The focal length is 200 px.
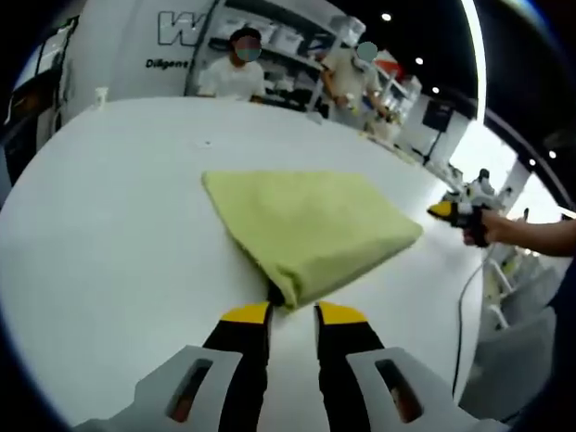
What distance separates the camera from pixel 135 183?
0.209 m

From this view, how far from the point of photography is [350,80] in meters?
1.254

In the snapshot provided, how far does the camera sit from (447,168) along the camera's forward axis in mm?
2762

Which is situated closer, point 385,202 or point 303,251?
point 303,251

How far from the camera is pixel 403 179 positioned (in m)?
0.695

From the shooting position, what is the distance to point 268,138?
49.2 centimetres

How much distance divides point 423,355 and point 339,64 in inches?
70.85

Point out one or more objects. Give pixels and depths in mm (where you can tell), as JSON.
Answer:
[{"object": "white table", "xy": [104, 235]}, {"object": "yellow-green cloth", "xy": [308, 231], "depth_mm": 244}]

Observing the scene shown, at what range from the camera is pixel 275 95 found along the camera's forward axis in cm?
206.4

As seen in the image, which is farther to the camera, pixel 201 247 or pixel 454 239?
pixel 454 239

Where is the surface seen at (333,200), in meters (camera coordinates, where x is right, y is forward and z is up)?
(0.077, 0.329, 0.026)

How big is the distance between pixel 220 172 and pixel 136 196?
13.2 cm

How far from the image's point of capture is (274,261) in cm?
18.5

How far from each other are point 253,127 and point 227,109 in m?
0.220

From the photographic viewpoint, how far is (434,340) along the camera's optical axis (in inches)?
6.24

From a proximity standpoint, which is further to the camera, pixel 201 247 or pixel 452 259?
pixel 452 259

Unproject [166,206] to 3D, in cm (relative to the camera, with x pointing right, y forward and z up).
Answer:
(-14.3, 20.1, 1.2)

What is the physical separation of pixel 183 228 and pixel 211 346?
0.503 feet
